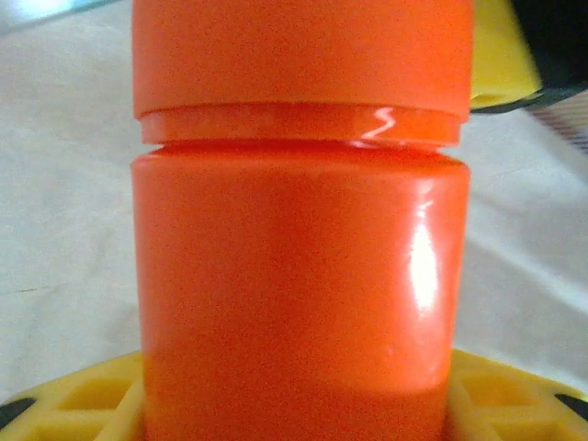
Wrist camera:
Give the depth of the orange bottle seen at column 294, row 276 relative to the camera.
4.9 cm
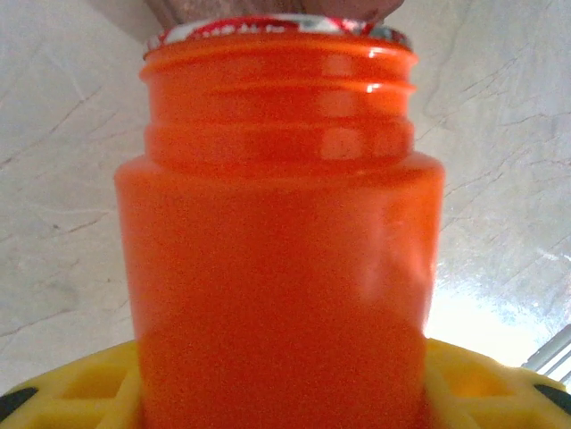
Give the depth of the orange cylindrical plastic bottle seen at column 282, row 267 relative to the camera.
4.8 cm
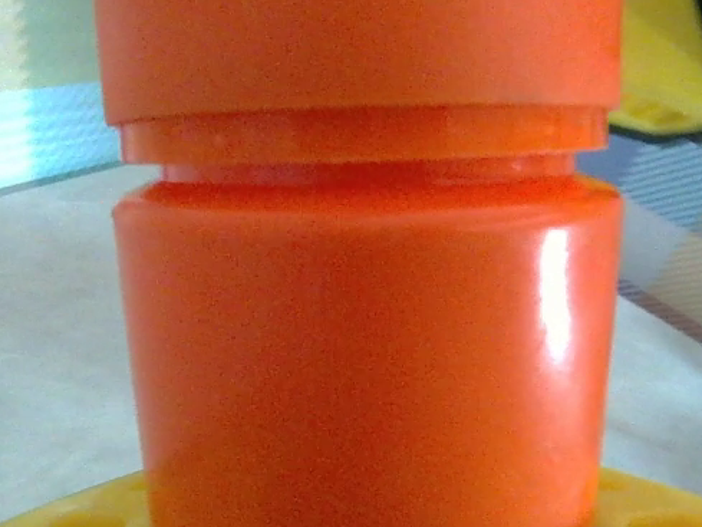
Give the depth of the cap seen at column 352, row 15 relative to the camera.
4.5 cm
